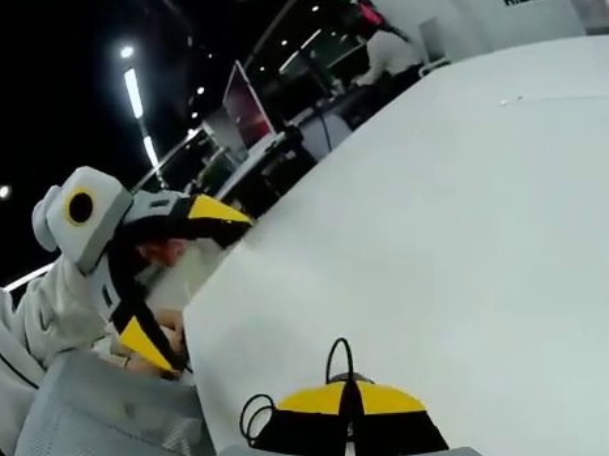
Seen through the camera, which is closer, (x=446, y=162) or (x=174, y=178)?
(x=446, y=162)

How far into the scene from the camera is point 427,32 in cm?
164.6

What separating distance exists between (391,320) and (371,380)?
4.9 centimetres

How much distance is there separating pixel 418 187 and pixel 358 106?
75.25 inches

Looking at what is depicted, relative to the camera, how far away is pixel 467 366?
11.9 centimetres

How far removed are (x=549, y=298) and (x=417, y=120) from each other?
1.523 feet

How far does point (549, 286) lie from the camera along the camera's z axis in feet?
0.37

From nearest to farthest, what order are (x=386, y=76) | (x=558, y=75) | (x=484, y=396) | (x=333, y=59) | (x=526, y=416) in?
(x=526, y=416) → (x=484, y=396) → (x=558, y=75) → (x=386, y=76) → (x=333, y=59)

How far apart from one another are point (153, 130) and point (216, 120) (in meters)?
1.15

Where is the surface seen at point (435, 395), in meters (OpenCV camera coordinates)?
(0.069, 0.092, 0.119)

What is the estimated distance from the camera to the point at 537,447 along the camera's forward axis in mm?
58

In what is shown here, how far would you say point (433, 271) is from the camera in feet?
0.63

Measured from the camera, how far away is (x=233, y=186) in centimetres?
64.4

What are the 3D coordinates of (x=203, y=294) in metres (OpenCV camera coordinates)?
(-0.207, 0.129, 0.519)

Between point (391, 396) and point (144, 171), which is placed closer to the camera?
point (391, 396)

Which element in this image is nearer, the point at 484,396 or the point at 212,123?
the point at 484,396

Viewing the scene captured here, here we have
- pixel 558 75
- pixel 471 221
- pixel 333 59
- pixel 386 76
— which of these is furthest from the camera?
pixel 333 59

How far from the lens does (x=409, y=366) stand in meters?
0.14

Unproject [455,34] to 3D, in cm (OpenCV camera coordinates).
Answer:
(105.7, -152.5, 149.4)

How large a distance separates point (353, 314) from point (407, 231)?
9.5 centimetres

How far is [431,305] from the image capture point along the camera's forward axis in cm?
16.8

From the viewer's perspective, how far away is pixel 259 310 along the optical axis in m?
0.32

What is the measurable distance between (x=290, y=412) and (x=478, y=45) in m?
2.32
